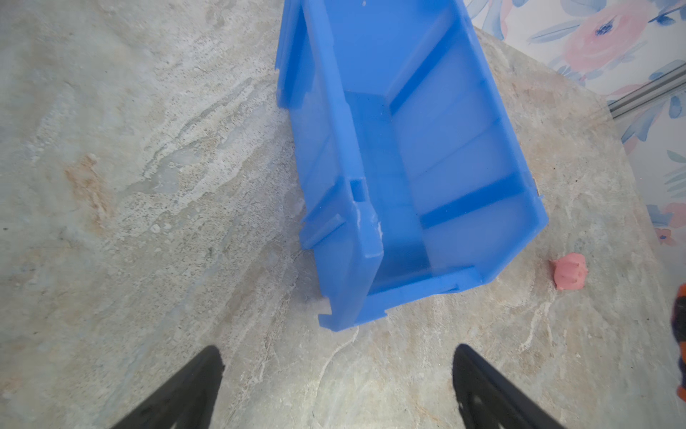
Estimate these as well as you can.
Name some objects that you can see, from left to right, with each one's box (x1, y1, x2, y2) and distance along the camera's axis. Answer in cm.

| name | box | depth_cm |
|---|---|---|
| blue plastic bin | [277, 0, 547, 331] | 26.6 |
| small pink toy | [551, 253, 588, 290] | 31.9 |

